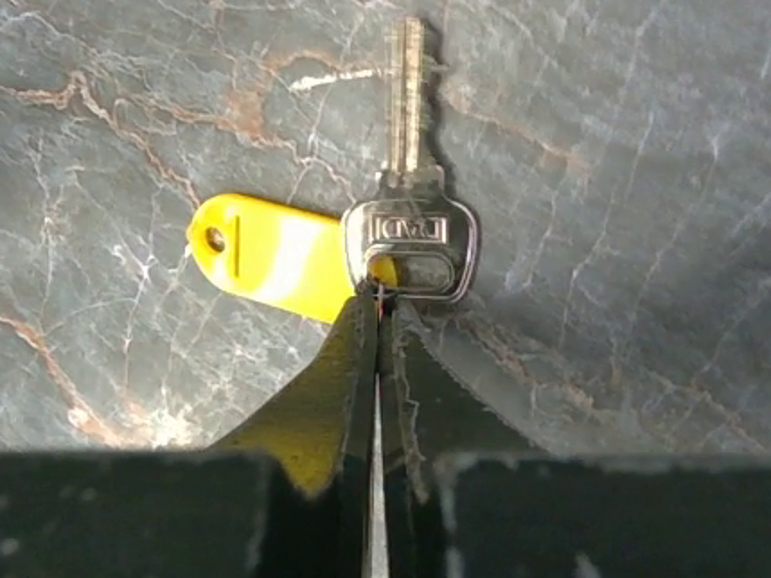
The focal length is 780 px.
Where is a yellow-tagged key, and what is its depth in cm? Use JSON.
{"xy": [266, 248], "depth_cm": 16.1}
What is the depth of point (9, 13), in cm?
18.3
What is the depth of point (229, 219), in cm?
16.4
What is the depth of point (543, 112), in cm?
13.7
